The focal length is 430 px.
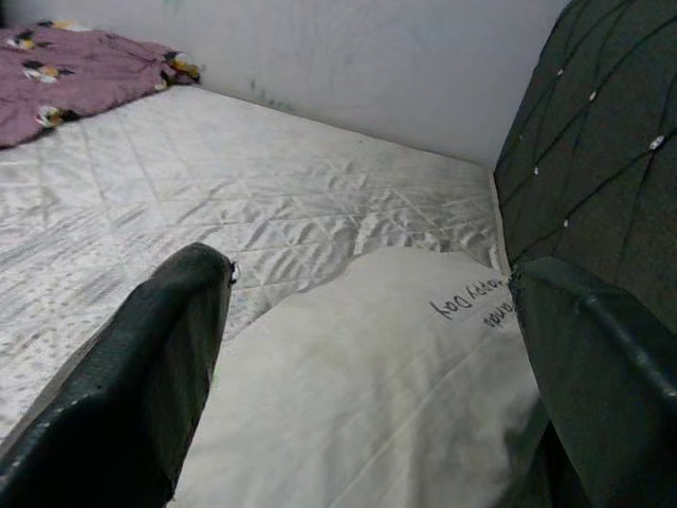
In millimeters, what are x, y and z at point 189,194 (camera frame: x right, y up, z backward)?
(-306, 117, -898)

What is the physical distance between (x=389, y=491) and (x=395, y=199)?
0.811 meters

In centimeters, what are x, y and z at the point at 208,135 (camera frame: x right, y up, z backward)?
(-34.5, 30.7, -116.4)

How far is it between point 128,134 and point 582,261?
3.379 ft

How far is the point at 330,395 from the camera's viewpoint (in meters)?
0.357

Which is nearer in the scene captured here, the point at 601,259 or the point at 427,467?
the point at 427,467

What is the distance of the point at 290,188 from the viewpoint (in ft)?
3.294

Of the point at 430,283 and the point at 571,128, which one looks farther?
the point at 571,128

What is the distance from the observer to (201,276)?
83mm

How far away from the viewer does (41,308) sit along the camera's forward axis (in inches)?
23.07

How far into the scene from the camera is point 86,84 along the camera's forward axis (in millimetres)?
1244

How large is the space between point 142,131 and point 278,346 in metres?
0.913

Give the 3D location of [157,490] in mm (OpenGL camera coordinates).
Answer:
(-28, -38, -68)

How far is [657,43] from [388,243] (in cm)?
51.9

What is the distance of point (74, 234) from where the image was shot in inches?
28.68

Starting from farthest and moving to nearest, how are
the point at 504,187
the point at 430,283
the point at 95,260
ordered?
the point at 504,187 → the point at 95,260 → the point at 430,283

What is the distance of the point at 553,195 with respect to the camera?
770mm

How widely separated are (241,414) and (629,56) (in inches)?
28.41

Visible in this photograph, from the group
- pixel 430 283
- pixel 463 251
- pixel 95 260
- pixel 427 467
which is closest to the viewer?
pixel 427 467

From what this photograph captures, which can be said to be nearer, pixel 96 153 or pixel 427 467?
pixel 427 467

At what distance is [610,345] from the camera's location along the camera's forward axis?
2.67 inches

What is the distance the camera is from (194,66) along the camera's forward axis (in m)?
1.465

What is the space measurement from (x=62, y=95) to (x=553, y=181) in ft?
3.977
